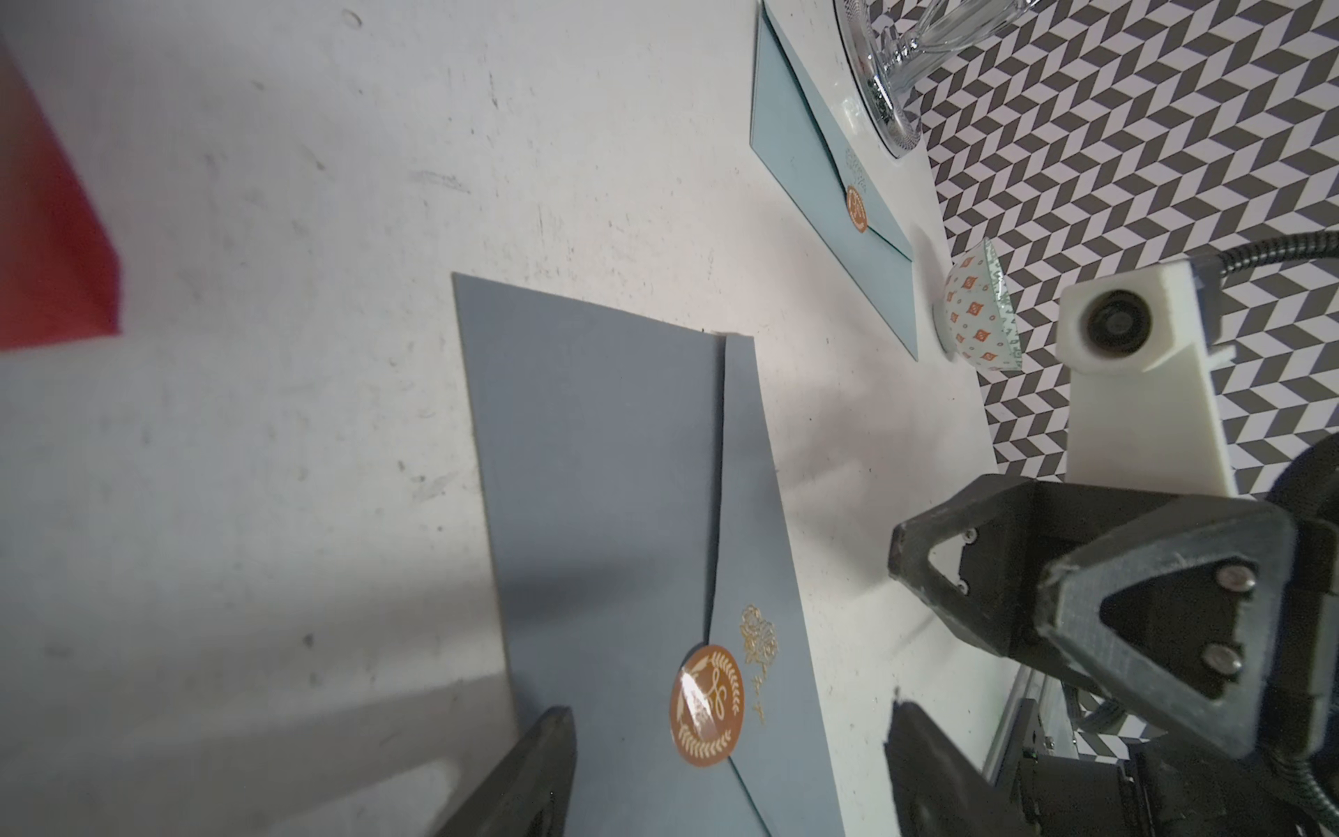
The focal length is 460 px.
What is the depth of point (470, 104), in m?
0.120
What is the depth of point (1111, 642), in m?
0.117
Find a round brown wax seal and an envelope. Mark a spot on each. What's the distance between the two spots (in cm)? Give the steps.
Round brown wax seal: at (708, 684), depth ≈ 14.2 cm
Envelope: at (797, 137), depth ≈ 28.2 cm
Offset in the image plane ≈ 24.9 cm
Depth offset = 28.2 - 14.2 = 14.0 cm
Total distance = sqrt(offset in the image plane^2 + depth offset^2) = sqrt(24.9^2 + 14.0^2) = 28.6 cm
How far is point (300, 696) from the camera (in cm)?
7.5
